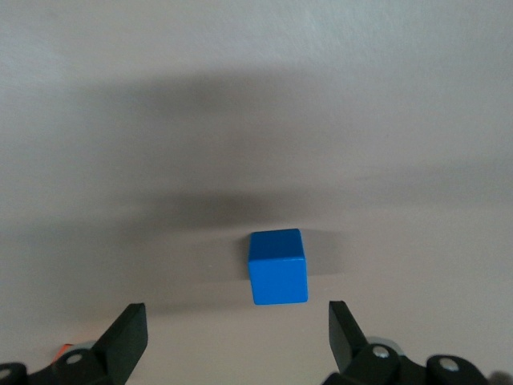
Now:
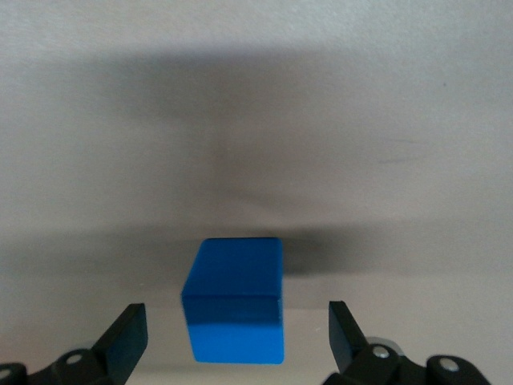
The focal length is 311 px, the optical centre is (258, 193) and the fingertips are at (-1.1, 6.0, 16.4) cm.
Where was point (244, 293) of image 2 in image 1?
[283, 257]
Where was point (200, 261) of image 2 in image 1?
[252, 244]
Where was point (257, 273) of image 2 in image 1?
[289, 247]
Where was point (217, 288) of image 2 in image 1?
[266, 256]
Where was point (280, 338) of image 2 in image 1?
[304, 285]
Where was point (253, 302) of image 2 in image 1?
[288, 262]
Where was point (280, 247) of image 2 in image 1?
[300, 233]
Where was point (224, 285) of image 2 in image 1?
[270, 254]
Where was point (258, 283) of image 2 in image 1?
[290, 252]
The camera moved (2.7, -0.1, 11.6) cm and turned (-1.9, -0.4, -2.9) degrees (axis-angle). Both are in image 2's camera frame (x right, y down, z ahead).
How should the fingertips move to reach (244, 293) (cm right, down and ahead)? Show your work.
In image 1: (283, 257)
Lens distortion: small
Without the rotation = (283, 257) rotated by (1.9, 0.4, 2.9) degrees = (282, 248)
Disparity in y = 248 - 293 = -45 px
Pixels from centre = 248 - 193 = 55 px
Depth = (focal length × move down - pixels from centre × move ahead) / disparity = (311 × (-0.1) - 55 × 11.6) / (-45) = (-31.1 - 638) / (-45) = -669.1 / (-45) = 14.9 cm
Right of the camera = (x - centre x) × depth / focal length = (244 - 258) × 14.9 / 311 = -0.7 cm
Down from the camera = (y - centre y) × depth / focal length = (293 - 193) × 14.9 / 311 = 4.8 cm
Offset = (right, down, depth) - fingertips = (-0.7, 4.8, 14.9) - (-1.1, 6.0, 16.4) = (0.4, -1.2, -1.5) cm
Would closing now pinch that exact spot? maybe
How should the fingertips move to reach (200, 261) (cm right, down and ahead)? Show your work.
In image 1: (252, 244)
Lens distortion: small
Without the rotation = (252, 244) rotated by (1.9, 0.4, 2.9) degrees = (252, 233)
Disparity in x = 252 - 200 = 52 px
Pixels from centre = 252 - 258 = -6 px
Depth = (focal length × move right - pixels from centre × move ahead) / disparity = (311 × 2.7 - (-6) × 11.6) / 52 = (839.7 - (-69.6)) / 52 = 909.3 / 52 = 17.5 cm
Right of the camera = (x - centre x) × depth / focal length = (200 - 258) × 17.5 / 311 = -3.3 cm
Down from the camera = (y - centre y) × depth / focal length = (261 - 193) × 17.5 / 311 = 3.8 cm
Offset = (right, down, depth) - fingertips = (-3.3, 3.8, 17.5) - (-1.1, 6.0, 16.4) = (-2.2, -2.2, 1.1) cm
Would closing now pinch that exact spot? no
